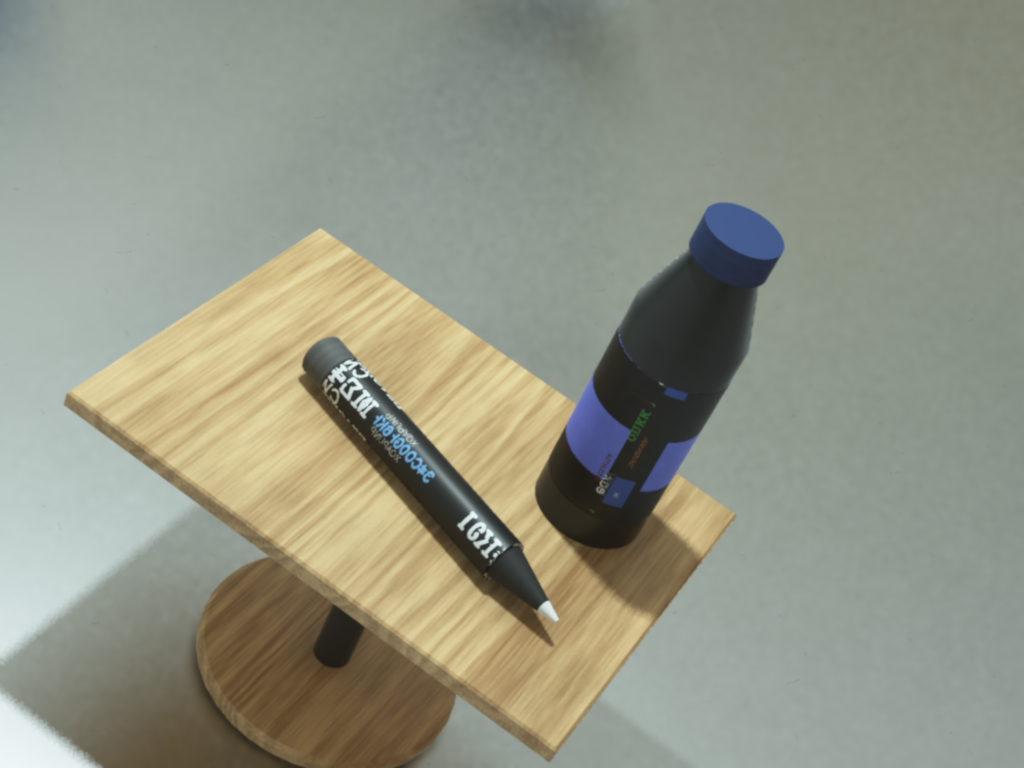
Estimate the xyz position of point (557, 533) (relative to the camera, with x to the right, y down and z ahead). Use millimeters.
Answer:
(17, 57, 667)

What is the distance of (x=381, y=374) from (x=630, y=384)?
0.120m

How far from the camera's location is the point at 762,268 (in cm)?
59.4

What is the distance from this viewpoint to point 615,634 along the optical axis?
25.16 inches

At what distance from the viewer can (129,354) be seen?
0.654 m

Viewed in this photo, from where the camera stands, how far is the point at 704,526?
70.2 cm

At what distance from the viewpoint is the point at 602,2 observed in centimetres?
130.6

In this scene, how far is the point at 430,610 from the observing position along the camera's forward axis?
0.615m

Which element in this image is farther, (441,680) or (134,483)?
(134,483)

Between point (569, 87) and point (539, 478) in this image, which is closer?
point (539, 478)

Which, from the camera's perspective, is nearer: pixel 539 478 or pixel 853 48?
pixel 539 478

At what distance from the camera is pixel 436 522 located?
2.106ft

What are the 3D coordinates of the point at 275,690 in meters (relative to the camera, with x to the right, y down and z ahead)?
(-0.097, 0.126, 0.721)

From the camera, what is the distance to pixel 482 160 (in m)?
1.087

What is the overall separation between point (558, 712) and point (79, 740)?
0.201 meters

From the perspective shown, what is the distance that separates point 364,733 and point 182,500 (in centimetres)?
14.4

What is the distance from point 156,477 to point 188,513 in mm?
24
